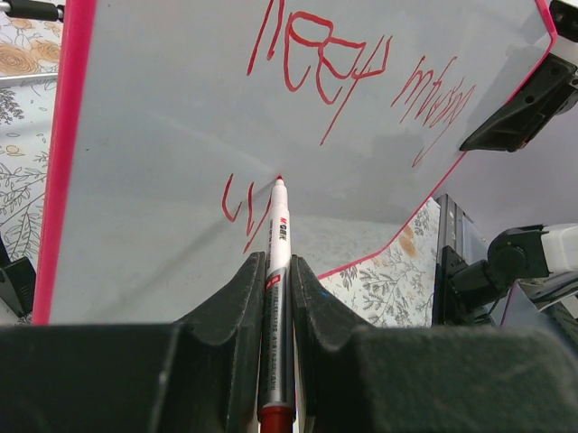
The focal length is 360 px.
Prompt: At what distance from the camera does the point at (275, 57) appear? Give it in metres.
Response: 0.143 m

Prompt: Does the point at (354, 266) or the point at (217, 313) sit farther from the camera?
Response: the point at (354, 266)

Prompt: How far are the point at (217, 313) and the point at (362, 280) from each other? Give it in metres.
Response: 0.371 m

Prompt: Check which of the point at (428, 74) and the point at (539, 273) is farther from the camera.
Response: the point at (539, 273)

